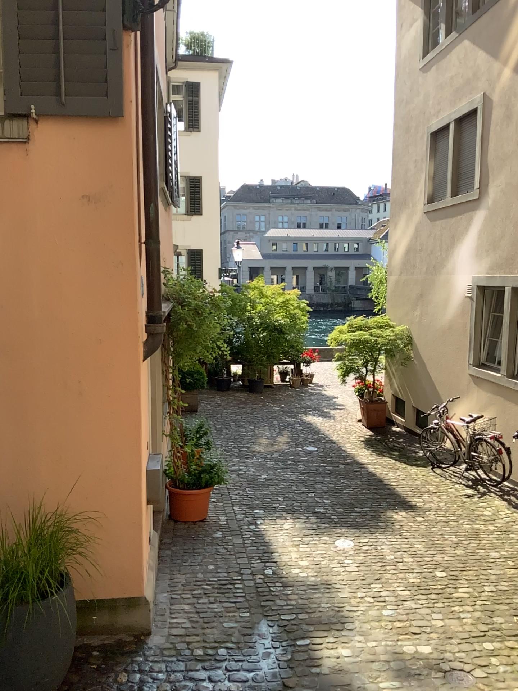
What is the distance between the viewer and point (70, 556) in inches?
156

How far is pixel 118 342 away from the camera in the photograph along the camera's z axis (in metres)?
3.86

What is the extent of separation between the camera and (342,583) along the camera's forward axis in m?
4.78

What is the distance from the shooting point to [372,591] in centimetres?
466

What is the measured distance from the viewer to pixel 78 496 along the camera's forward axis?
394cm

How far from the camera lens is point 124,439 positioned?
3939mm

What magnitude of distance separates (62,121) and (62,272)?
961mm

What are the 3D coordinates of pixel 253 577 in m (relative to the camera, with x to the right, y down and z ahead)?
(-0.06, 1.99, 4.86)

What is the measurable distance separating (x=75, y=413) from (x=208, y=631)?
183 cm

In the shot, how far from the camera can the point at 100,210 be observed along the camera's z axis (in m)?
3.73

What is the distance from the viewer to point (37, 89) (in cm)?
360

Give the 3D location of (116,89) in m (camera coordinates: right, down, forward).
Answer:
(-0.91, -1.61, 3.62)

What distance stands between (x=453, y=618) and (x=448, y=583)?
1.67ft

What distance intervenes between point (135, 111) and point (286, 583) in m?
3.82

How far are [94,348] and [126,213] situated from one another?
0.92m

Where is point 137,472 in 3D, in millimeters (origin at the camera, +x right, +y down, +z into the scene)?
(-865, 910, 4043)

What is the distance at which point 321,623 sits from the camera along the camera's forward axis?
4234mm

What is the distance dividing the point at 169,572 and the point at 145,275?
260 cm
